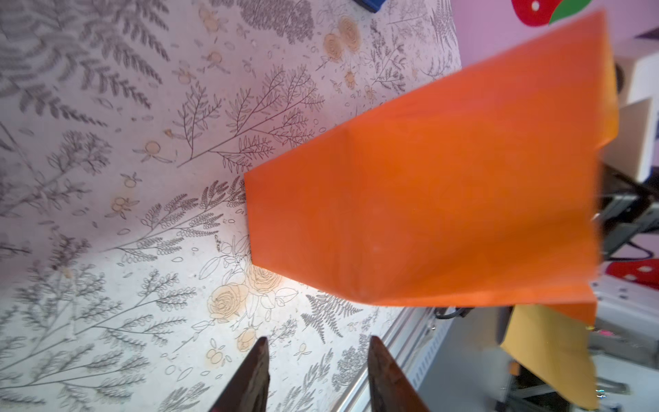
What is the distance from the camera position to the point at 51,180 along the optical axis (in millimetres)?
134

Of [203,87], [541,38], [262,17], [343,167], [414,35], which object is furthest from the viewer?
[414,35]

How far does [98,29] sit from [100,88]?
35mm

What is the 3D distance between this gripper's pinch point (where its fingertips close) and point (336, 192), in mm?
66

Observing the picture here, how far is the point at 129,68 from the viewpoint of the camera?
15.7 cm

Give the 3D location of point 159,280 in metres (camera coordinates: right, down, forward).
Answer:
(-0.116, 0.043, 0.166)

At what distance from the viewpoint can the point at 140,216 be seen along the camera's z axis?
159 millimetres

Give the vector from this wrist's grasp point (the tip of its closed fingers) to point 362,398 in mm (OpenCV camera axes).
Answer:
(57, 170, 205)

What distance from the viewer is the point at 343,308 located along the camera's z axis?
0.924ft

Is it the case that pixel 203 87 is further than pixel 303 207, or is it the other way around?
pixel 203 87

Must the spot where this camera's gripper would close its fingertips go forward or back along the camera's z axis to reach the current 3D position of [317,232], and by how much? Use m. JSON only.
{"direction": "forward", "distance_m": 0.036}

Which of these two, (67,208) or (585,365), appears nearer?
(67,208)

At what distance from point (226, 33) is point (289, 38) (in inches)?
2.62

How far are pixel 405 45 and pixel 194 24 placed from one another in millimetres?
331

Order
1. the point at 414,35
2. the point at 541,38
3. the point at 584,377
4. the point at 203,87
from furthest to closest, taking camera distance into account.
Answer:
the point at 584,377 > the point at 414,35 > the point at 203,87 > the point at 541,38

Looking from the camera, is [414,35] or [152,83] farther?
[414,35]

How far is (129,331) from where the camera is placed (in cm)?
15.5

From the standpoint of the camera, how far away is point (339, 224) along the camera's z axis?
0.116 meters

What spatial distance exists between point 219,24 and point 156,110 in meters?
0.091

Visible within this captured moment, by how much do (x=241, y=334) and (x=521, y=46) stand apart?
0.765ft

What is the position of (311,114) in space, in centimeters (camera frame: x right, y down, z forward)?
(-0.9, -10.5, 25.4)

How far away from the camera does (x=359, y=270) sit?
108mm

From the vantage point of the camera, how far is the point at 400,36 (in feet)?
1.211

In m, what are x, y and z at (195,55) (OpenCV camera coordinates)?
(-0.098, -0.119, 0.182)

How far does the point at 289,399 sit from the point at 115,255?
0.650ft

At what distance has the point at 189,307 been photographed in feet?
0.582

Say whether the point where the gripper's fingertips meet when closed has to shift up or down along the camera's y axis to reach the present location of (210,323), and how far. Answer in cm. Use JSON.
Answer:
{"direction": "down", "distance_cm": 3.0}
